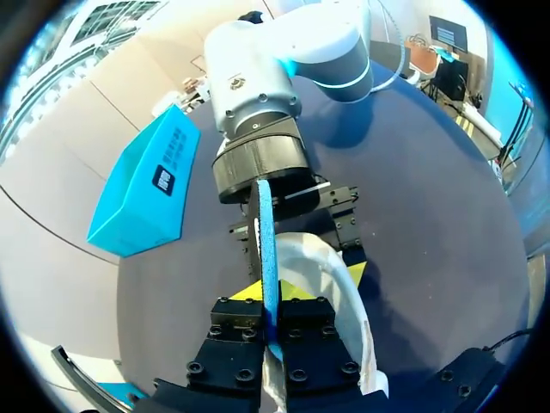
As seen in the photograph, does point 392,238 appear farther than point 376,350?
Yes

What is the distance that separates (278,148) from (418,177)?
238 mm

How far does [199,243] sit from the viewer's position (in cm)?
30.6

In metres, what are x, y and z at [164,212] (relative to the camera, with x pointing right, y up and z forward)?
(-0.211, -0.004, 0.307)

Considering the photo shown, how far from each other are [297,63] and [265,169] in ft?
0.539

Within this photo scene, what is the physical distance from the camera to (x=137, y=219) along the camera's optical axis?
0.252 m

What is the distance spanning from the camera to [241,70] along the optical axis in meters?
0.139

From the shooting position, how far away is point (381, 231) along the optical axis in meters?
0.202

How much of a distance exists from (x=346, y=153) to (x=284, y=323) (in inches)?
10.83

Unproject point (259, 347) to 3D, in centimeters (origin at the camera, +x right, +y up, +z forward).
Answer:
(-0.6, -5.8, 6.2)

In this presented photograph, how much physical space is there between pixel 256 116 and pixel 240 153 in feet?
0.226

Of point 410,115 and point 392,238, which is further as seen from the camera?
point 410,115

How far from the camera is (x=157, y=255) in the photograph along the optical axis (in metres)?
0.339

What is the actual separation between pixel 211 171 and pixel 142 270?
299 millimetres

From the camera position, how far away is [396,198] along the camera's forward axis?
21.0 cm

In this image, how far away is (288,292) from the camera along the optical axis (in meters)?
0.098

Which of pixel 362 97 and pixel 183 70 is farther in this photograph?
pixel 183 70

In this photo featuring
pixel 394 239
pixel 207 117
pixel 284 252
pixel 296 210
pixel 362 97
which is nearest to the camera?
pixel 284 252

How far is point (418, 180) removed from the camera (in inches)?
8.06

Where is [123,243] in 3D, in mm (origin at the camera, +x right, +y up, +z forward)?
(-363, -80, 323)

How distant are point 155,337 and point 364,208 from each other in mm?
452

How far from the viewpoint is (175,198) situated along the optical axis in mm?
347

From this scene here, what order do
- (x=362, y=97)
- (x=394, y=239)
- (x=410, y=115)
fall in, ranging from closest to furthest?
(x=394, y=239) → (x=362, y=97) → (x=410, y=115)
